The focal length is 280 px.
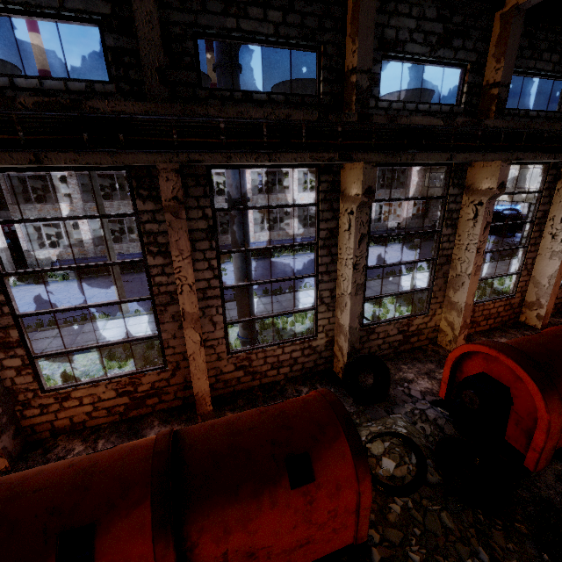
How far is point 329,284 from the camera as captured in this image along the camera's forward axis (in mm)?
8523

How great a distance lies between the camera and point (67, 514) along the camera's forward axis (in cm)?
366

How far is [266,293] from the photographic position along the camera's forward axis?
1731 centimetres

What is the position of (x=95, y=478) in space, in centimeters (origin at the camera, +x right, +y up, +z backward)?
(-266, -282, -402)

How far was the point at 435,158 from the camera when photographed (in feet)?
23.6

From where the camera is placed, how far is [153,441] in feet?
15.3

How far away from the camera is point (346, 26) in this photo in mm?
6504

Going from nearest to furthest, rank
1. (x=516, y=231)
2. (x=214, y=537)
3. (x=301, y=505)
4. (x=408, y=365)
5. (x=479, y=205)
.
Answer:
(x=214, y=537) < (x=301, y=505) < (x=479, y=205) < (x=408, y=365) < (x=516, y=231)

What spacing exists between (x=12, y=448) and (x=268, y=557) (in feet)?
21.1

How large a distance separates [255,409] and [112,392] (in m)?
4.49

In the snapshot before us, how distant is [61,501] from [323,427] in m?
3.83

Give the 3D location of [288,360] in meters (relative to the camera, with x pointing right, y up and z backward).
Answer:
(0.24, -2.52, -8.91)

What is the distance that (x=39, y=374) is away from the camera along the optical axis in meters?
6.72

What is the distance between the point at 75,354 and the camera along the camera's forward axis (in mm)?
11625

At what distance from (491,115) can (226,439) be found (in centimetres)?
1058

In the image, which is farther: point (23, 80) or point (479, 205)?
point (479, 205)

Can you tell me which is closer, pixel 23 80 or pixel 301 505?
pixel 301 505

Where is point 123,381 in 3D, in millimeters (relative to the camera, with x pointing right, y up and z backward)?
(-4154, -2650, -7406)

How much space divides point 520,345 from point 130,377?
9890 millimetres

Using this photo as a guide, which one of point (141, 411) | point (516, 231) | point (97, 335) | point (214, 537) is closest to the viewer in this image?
point (214, 537)

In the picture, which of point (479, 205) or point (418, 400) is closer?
point (418, 400)

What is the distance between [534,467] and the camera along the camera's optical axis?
235 inches

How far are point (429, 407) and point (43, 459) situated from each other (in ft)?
31.8
